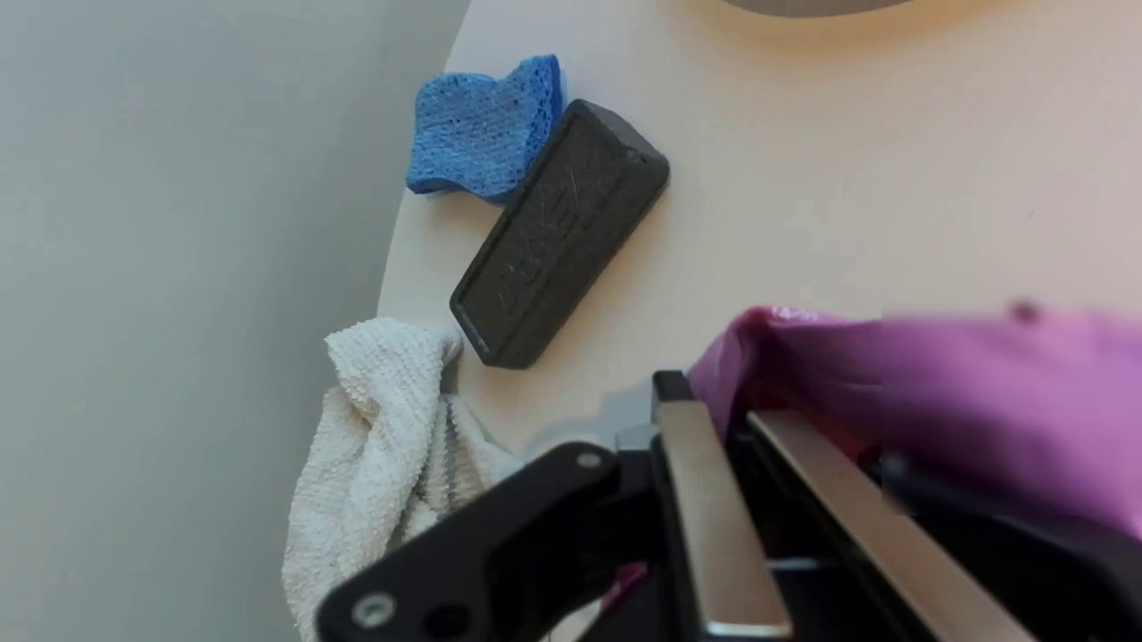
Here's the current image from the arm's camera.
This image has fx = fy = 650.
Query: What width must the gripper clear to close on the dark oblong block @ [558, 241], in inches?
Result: 2.2
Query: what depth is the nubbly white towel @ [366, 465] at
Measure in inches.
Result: 12.7
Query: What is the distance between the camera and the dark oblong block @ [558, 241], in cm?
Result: 28.9
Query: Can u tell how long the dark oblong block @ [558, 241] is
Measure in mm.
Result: 129
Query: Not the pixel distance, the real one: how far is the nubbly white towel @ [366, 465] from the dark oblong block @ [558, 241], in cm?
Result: 14.6
